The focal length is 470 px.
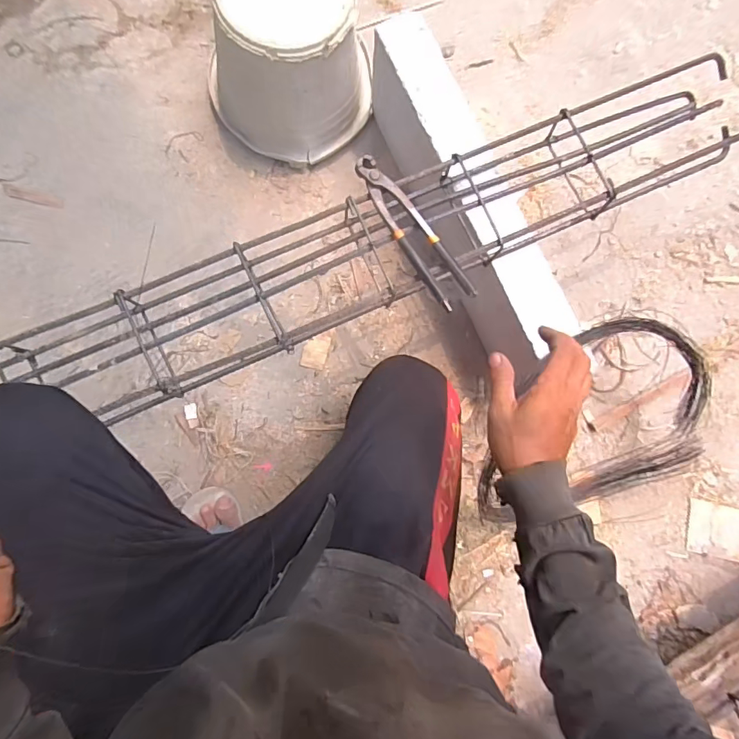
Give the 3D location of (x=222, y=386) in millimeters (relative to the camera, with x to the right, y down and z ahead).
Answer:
(-254, 29, 805)

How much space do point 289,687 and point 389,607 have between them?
0.192 m

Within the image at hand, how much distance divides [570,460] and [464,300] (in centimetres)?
34.5

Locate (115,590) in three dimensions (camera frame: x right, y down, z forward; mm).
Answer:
(-214, 187, 393)

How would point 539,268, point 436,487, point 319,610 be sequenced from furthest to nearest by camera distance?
point 539,268 > point 436,487 > point 319,610

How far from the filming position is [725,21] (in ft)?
3.323

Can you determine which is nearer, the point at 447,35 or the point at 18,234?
the point at 18,234

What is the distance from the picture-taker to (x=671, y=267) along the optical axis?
905mm

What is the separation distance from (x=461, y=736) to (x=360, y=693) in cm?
7.0

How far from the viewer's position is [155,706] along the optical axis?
0.336m

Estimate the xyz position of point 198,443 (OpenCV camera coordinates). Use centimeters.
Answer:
(-28.8, 12.4, 78.8)

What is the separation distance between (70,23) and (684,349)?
1240mm

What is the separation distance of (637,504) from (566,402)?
0.537m

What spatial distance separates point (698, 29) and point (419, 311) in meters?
0.890

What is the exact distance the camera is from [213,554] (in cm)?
45.2

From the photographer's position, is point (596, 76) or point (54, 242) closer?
point (54, 242)

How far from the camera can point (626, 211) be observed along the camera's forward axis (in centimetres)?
91.8

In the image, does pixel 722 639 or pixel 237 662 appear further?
pixel 722 639

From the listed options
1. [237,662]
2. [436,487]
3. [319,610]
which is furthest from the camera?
[436,487]

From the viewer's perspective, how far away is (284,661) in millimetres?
328

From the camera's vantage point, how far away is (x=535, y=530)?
40.3 cm

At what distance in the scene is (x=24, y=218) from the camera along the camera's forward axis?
0.830m

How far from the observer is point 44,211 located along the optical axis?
0.834m
